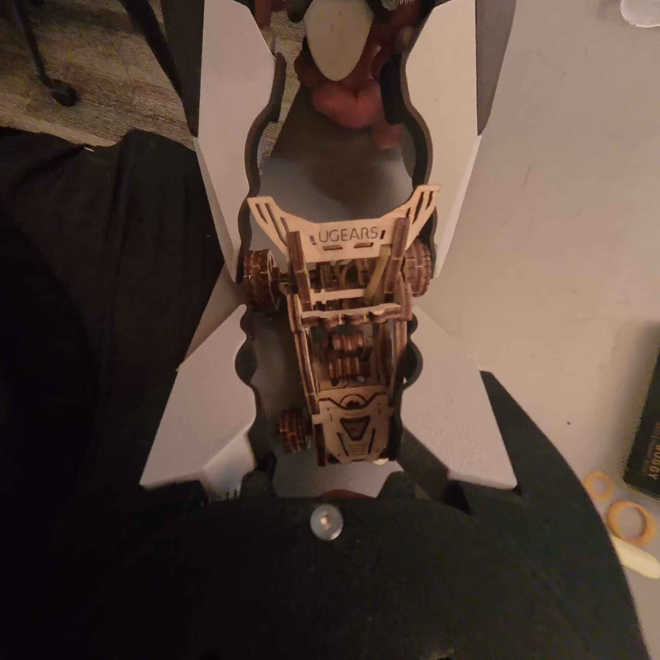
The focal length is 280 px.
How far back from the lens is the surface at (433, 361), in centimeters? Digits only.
9.3

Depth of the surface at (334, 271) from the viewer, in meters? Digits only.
0.114

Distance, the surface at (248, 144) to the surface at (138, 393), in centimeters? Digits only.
14.6

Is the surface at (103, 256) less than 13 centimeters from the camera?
no

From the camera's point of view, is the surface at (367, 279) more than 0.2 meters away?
no

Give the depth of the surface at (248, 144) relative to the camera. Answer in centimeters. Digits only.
10.8

